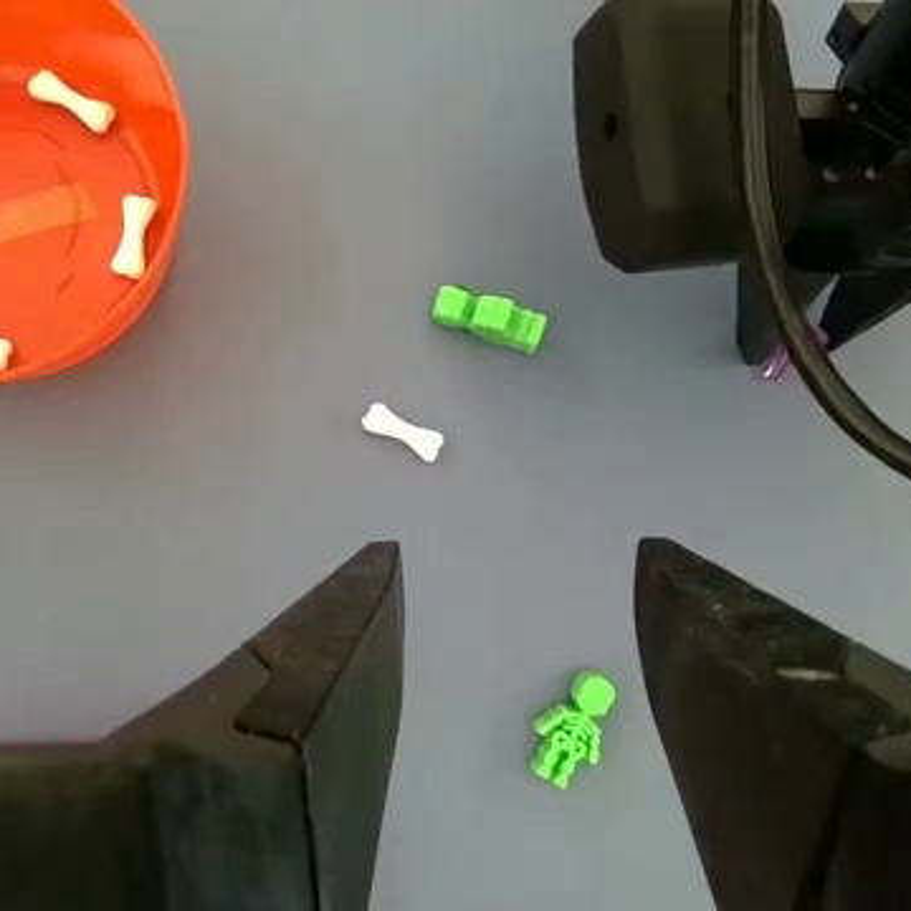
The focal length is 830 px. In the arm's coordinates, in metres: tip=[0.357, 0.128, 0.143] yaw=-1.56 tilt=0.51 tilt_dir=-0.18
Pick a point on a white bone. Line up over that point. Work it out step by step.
White bone: pixel (401, 433)
Where the gripper would land: (423, 578)
Offset right in the picture ≈ -0.009 m
Offset up in the picture ≈ 0.044 m
Picture right, in the arm's axes = (cos(yaw), sin(yaw)) = (cos(-1.56), sin(-1.56)) = (0.011, -1.000)
Picture up, in the arm's axes = (-sin(yaw), cos(yaw)) = (1.000, 0.011)
Move = offset right × picture right + offset up × picture up = -0.009 × (0.011, -1.000) + 0.044 × (1.000, 0.011) = (0.044, 0.009) m
New position = tip + move = (0.357, 0.128) + (0.044, 0.009) = (0.401, 0.137) m
Distance to move = √(0.044² + 0.009²) = 0.045 m
Lined up already (within 0.02 m)? 0.045 ≥ 0.02, so no
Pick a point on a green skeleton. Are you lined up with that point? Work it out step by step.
Green skeleton: pixel (570, 730)
Where the gripper would land: (423, 578)
Offset right in the picture ≈ 0.044 m
Offset up in the picture ≈ -0.044 m
Picture right, in the arm's axes = (cos(yaw), sin(yaw)) = (cos(-1.56), sin(-1.56)) = (0.011, -1.000)
Picture up, in the arm's axes = (-sin(yaw), cos(yaw)) = (1.000, 0.011)
Move = offset right × picture right + offset up × picture up = 0.044 × (0.011, -1.000) + (-0.044) × (1.000, 0.011) = (-0.044, -0.044) m
New position = tip + move = (0.357, 0.128) + (-0.044, -0.044) = (0.313, 0.084) m
Distance to move = √((-0.044)² + (-0.044)²) = 0.062 m
Lined up (within 0.02 m)? 0.062 ≥ 0.02, so no
